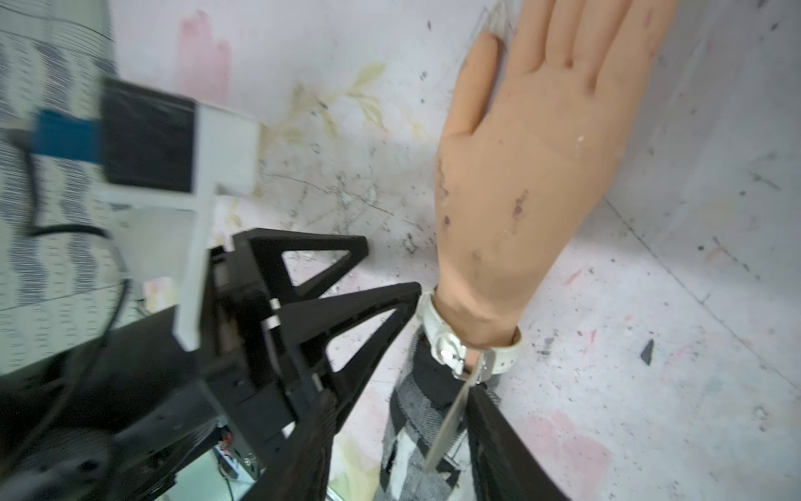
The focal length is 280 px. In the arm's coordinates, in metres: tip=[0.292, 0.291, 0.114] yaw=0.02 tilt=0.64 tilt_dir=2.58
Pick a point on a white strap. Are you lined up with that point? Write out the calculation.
White strap: pixel (449, 350)
Where the gripper would land if lowered vertically: (452, 345)
Error right in the picture ≈ -0.002 m
Error up in the picture ≈ -0.002 m
Picture right, in the arm's axes = (cos(yaw), sin(yaw)) = (cos(0.02), sin(0.02)) = (1.000, 0.020)
Picture up, in the arm's axes = (-sin(yaw), cos(yaw)) = (-0.020, 1.000)
Move = error right · picture right + error up · picture up = -0.002 · (1.000, 0.020) + (-0.002) · (-0.020, 1.000) = (-0.002, -0.002) m
Goal = tip + move = (0.292, 0.291) + (-0.002, -0.002) = (0.290, 0.289) m
Distance to move = √((-0.002)² + (-0.002)²) = 0.003 m
Lined up (within 0.02 m)? 0.003 < 0.02, so yes
